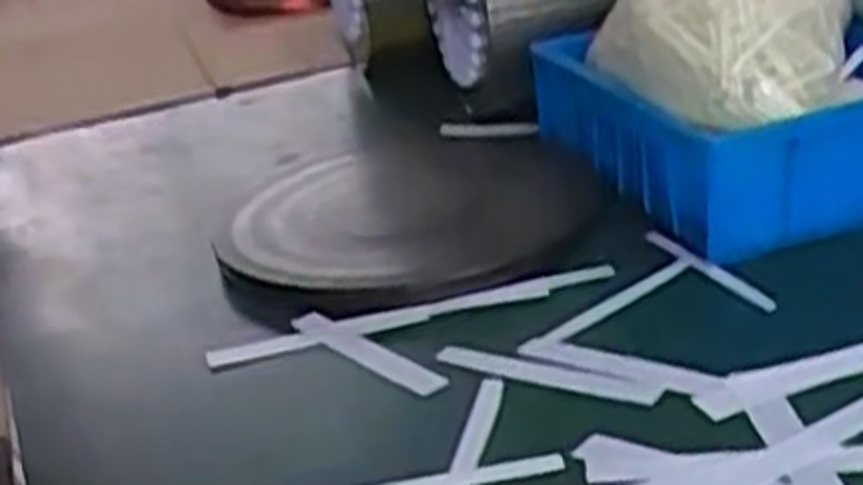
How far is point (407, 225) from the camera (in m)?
0.628
